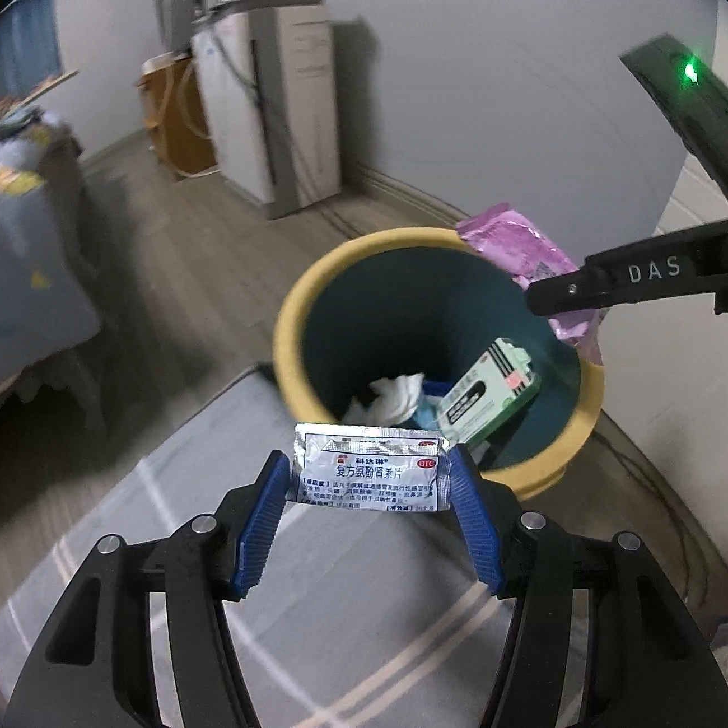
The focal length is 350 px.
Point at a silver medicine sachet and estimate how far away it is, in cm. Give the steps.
Position in the image: (371, 476)
Edges: (368, 509), (372, 426)
Apparent size = √((372 - 368)² + (509 - 426)²) = 83 px
Actual size ≈ 3.1 cm
Distance from the camera = focal length · actual size / apparent size = 350 · 3.1 / 83 = 13.1 cm
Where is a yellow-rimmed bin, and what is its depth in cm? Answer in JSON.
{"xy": [292, 314], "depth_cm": 25.8}
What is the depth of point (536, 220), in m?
0.560
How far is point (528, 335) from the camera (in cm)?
32.8
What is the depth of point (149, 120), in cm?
93.8
